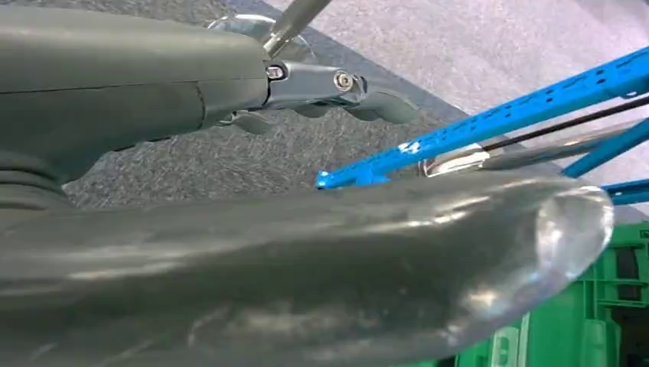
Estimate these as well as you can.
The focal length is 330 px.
What depth does the camera see the spot at [276, 186] at?
16.0 inches.
